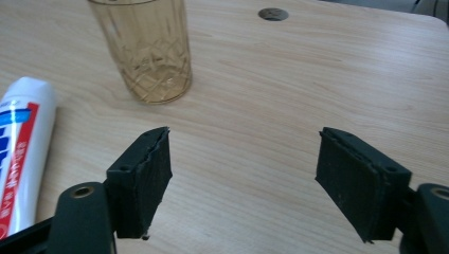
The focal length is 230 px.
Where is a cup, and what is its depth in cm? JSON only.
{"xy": [145, 48], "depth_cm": 19.7}
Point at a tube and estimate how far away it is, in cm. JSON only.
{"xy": [18, 143], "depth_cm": 17.2}
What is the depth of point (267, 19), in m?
0.361
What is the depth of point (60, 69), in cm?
28.3
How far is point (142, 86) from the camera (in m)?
0.224
